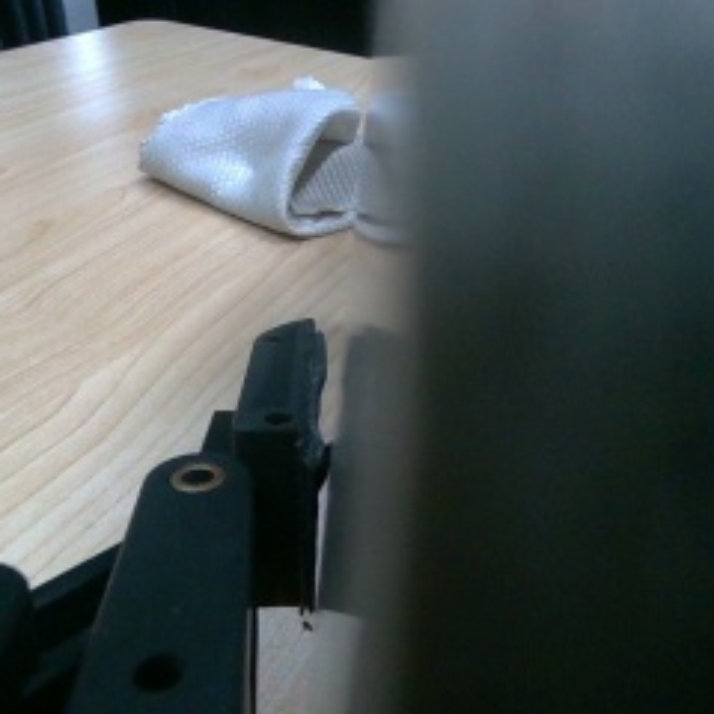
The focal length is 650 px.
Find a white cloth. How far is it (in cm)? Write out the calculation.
Position in the image: (260, 153)
Edges: (141, 159), (361, 159)
Span in the image = 361 - 141 = 220 px
Physical span: about 10.0 cm
Depth = focal length * physical span / span in the image = 650 * 10.0 / 220 = 29.5 cm
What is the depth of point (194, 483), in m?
0.077
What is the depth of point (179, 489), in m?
0.075
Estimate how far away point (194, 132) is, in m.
0.283
